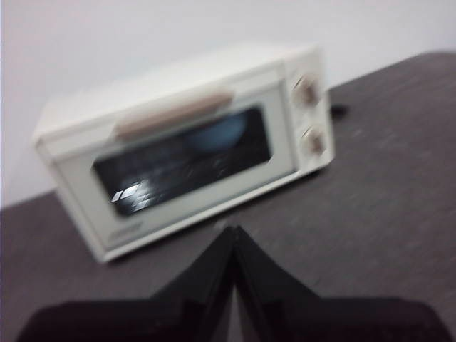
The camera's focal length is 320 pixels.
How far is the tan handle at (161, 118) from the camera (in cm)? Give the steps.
True size ≈ 13.9 cm
Edges: (116, 132), (232, 98)
Apparent size = sqrt((232 - 116)^2 + (132 - 98)^2) = 121 px
Distance from the camera = focal length * true size / apparent size = 320 * 13.9 / 121 = 36.8 cm
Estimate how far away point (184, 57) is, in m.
0.69
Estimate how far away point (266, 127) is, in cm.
42.7
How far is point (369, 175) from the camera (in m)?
0.51
